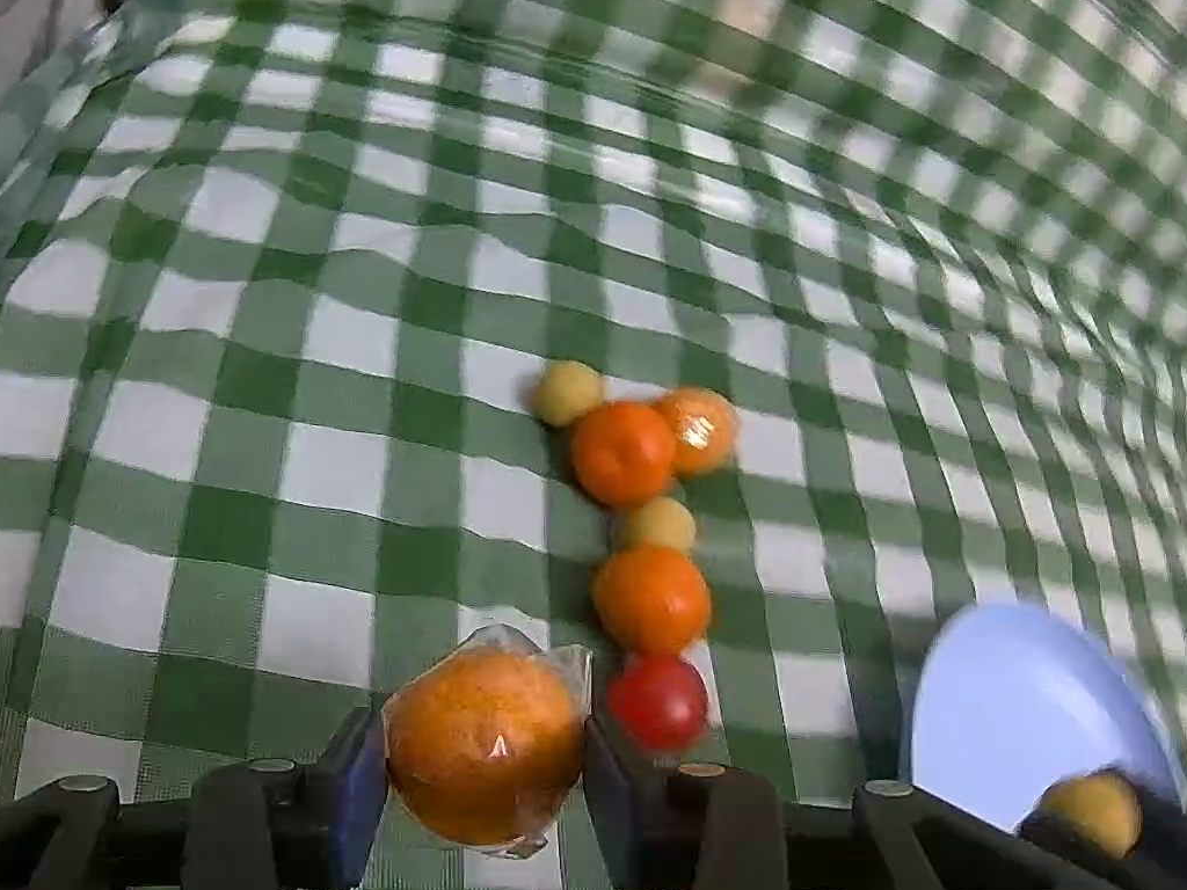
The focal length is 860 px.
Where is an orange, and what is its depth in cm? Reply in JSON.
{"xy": [652, 597], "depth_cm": 26.5}
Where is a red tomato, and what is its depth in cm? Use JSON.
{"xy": [658, 697], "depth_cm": 25.2}
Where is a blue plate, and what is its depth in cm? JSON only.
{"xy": [1019, 707], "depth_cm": 32.0}
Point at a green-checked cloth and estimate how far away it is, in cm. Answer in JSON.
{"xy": [922, 106], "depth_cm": 48.1}
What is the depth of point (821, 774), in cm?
27.8
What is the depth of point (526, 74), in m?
0.47
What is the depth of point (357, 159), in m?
0.37
